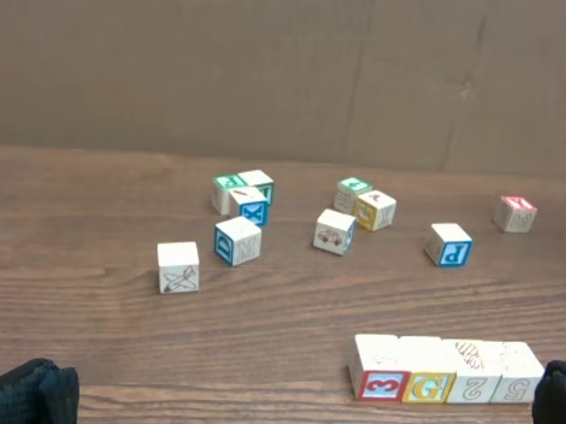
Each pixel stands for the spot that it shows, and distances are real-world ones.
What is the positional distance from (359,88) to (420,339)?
1.235 ft

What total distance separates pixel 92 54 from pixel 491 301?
1.705 ft

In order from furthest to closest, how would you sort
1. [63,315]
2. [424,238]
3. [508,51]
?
[508,51] > [424,238] > [63,315]

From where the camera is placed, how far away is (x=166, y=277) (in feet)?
1.189

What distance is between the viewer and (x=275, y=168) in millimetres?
613

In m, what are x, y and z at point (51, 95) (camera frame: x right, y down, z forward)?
(-0.292, -0.147, 0.586)

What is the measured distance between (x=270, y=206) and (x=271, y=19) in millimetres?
223

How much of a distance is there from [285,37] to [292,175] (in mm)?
167

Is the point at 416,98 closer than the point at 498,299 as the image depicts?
No

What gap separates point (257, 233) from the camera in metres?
0.411

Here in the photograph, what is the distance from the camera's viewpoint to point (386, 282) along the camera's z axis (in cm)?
41.2

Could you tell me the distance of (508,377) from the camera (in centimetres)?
29.4

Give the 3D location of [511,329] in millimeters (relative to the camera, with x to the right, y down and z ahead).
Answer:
(188, 97, 372)

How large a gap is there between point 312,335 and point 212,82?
36.7 centimetres

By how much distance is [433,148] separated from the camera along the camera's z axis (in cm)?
64.3

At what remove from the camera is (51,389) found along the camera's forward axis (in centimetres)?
8.8

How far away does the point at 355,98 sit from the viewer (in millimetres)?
602

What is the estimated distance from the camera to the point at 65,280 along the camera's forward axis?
14.72 inches

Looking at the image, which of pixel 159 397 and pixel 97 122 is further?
pixel 97 122

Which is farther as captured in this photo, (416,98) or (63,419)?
(416,98)

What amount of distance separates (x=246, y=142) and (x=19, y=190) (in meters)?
0.277

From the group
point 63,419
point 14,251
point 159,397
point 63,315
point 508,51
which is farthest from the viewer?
point 508,51

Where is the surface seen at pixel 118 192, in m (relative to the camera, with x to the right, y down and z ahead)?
(-0.181, -0.022, 0.510)
